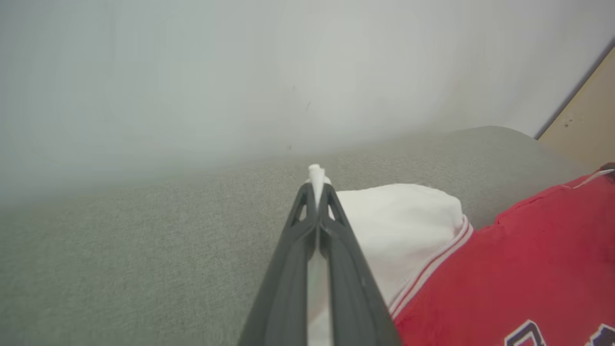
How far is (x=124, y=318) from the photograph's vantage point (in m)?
0.142

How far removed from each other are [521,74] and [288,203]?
0.875 metres

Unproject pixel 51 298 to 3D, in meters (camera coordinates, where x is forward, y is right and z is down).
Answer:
(0.142, -0.169, 0.076)

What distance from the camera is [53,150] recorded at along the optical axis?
30.1 cm

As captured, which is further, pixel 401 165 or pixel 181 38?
pixel 401 165

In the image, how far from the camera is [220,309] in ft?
0.512

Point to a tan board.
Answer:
[586,120]

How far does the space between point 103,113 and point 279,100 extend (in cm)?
25.5

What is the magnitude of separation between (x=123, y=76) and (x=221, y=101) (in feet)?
0.417

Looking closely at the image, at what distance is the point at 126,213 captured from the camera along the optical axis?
210mm

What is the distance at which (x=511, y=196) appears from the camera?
0.338 metres

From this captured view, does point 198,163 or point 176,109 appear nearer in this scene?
point 176,109

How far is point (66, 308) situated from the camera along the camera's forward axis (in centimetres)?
14.0

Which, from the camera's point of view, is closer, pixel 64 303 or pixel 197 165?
pixel 64 303

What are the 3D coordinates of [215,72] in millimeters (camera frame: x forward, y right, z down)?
(335, -135, -161)

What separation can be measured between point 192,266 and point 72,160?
11.96 inches

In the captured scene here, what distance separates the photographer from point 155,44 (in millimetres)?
287

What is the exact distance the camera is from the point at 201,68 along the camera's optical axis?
12.80 inches
